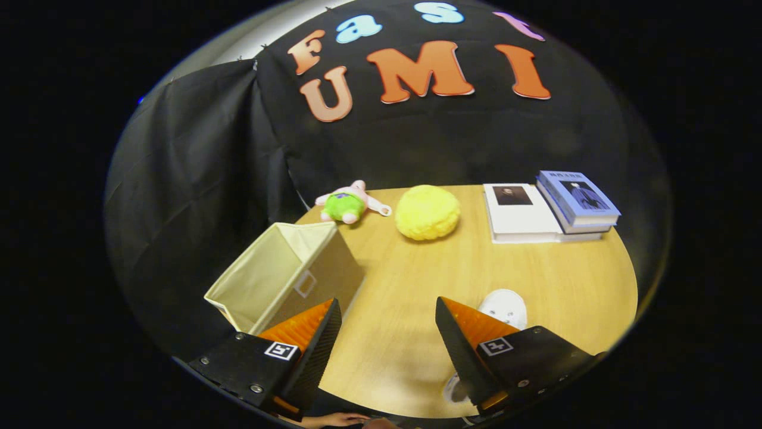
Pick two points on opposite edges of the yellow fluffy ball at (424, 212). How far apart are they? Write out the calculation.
True span ≈ 15.1 cm
Opposite edges: (394, 212), (460, 212)
Span in the image = 460 - 394 = 66 px
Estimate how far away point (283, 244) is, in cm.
40.2
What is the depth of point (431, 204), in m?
0.410
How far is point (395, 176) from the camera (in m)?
0.852
